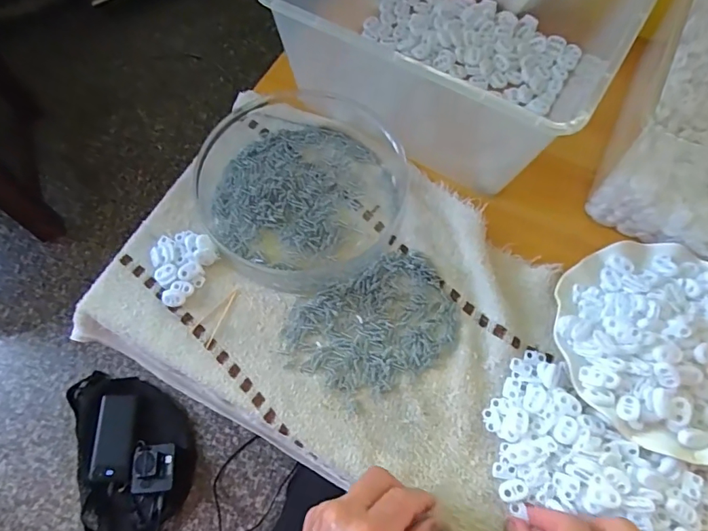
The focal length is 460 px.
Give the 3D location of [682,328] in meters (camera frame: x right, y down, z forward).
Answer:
(0.262, 0.051, 0.397)

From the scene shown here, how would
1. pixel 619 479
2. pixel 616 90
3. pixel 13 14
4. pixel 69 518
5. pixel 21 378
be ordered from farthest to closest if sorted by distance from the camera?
pixel 13 14
pixel 21 378
pixel 69 518
pixel 616 90
pixel 619 479

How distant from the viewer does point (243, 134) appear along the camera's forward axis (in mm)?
501

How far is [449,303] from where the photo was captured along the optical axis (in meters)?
0.436

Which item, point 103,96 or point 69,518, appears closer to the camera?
point 69,518

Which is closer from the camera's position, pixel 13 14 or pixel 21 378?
pixel 21 378

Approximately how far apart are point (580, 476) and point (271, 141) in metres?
0.413

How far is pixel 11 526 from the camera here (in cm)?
75.4

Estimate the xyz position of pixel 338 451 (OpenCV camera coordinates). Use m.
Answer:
(-0.014, 0.155, 0.383)

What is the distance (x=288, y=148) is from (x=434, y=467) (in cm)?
33.8

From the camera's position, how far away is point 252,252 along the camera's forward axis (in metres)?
0.440

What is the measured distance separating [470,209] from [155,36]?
112.5 centimetres

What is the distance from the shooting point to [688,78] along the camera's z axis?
0.480m

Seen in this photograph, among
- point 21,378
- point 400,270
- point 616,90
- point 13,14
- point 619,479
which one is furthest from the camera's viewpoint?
point 13,14

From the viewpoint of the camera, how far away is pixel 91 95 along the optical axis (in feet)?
3.669

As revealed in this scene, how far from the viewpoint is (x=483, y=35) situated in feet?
1.834

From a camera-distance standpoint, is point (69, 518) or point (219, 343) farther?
point (69, 518)

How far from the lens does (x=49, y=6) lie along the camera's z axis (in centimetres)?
111.0

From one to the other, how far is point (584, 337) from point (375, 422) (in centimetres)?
18.6

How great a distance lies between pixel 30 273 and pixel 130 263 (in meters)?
0.681

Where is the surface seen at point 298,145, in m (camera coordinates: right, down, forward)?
(-0.061, -0.129, 0.493)

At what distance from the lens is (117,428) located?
0.810 m

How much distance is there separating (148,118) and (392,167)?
89.9 centimetres
